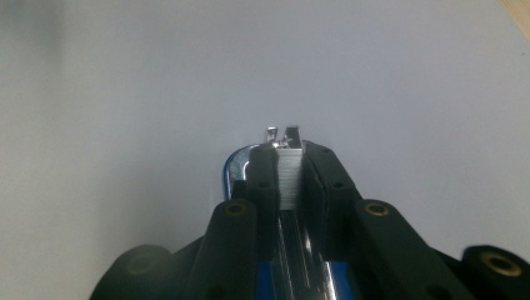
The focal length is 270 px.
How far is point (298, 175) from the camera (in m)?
0.094
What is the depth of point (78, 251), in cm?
13.2
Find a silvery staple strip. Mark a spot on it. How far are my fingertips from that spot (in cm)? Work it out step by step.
Where the fingertips would meet: pixel (286, 165), depth ≈ 11.2 cm
Silvery staple strip: pixel (288, 179), depth ≈ 9.4 cm
Forward = object depth − fingertip depth = 9.4 − 11.2 = -1.8 cm
Right of the fingertips ≈ -0.1 cm
Down from the fingertips ≈ 0.4 cm
Straight-line distance = √(forward² + right² + down²) = √((-1.8)² + (-0.1)² + 0.4²) = 1.8 cm
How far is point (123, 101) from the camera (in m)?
0.167
